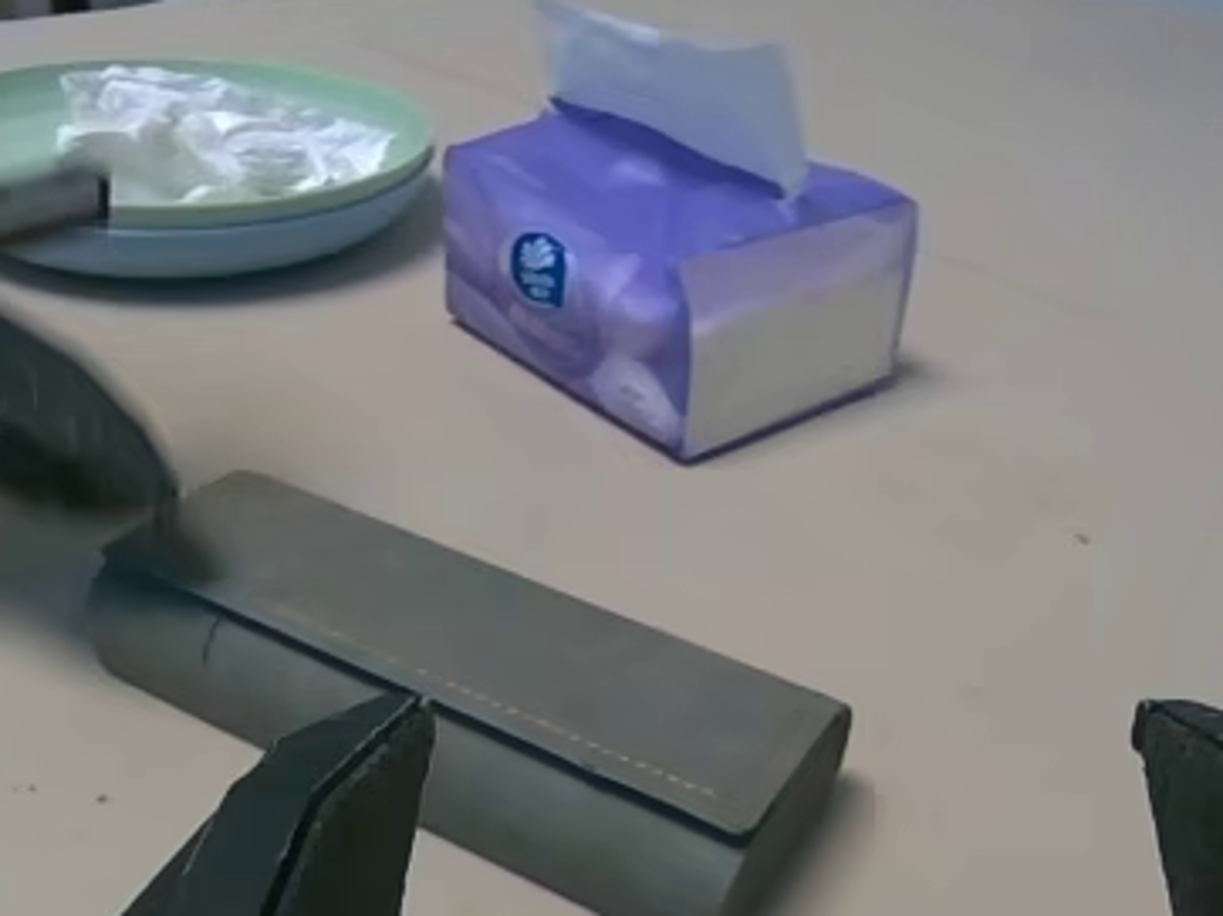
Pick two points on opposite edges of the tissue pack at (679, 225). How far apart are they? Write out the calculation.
Real span ≈ 14.0 cm
Endpoints: (515, 126), (894, 355)
Span in pixels = sqrt((894 - 515)^2 + (355 - 126)^2) = 443 px
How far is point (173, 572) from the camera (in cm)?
27.2
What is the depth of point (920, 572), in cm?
34.7
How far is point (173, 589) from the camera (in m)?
0.269
